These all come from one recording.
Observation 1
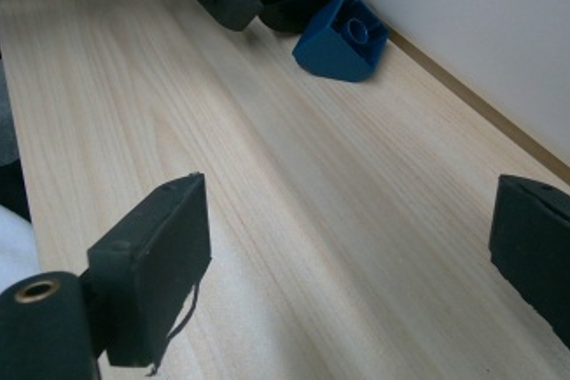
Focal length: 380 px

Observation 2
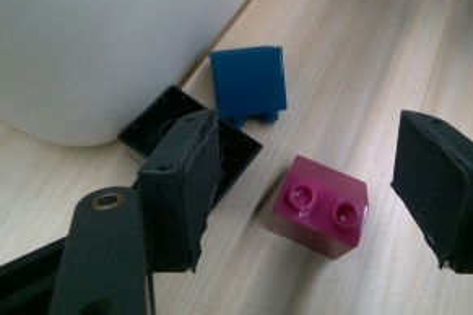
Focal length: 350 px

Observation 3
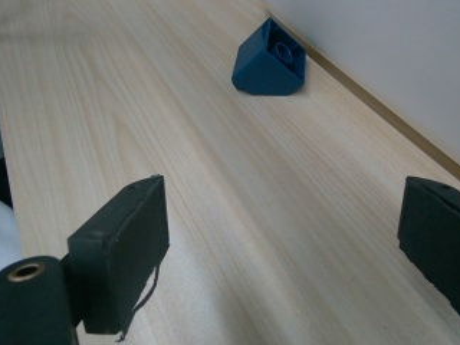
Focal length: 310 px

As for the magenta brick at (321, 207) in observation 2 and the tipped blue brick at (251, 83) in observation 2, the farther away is the tipped blue brick.
